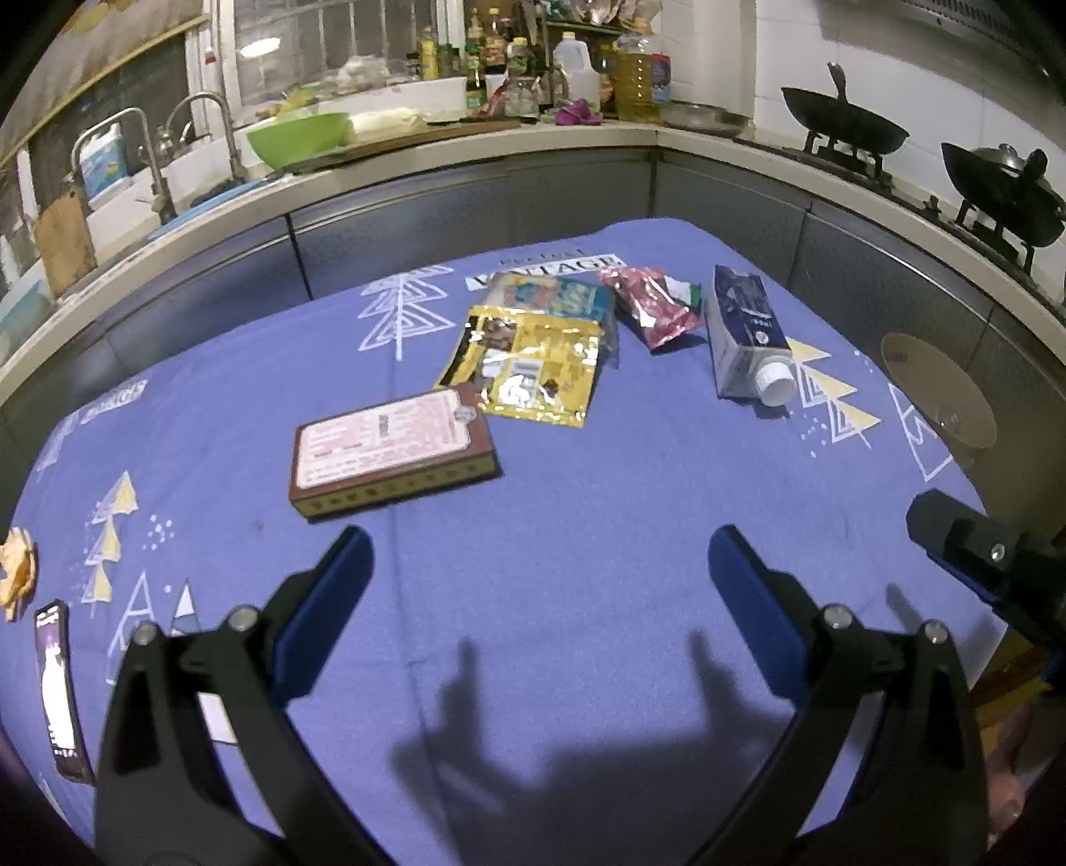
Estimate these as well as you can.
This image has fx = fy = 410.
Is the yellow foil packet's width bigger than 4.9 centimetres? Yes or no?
Yes
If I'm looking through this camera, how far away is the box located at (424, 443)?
21.9 centimetres
